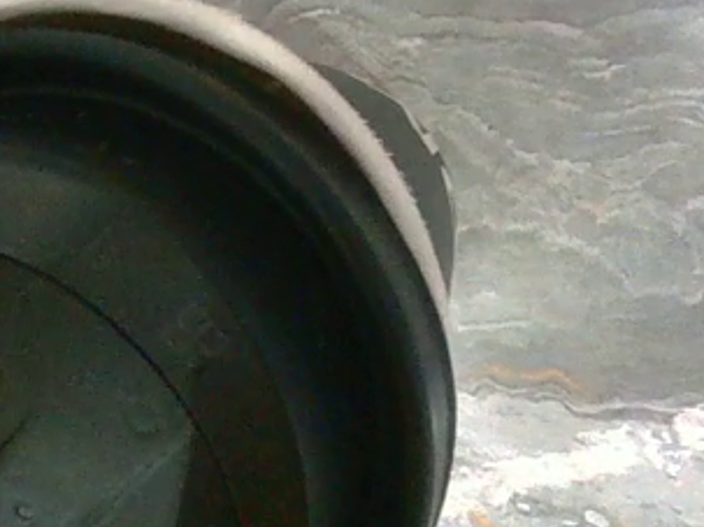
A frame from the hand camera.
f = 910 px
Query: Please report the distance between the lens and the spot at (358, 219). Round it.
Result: Maybe 9 cm.
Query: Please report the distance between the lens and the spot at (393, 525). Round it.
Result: Maybe 10 cm.
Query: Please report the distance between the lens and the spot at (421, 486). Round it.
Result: Maybe 9 cm.
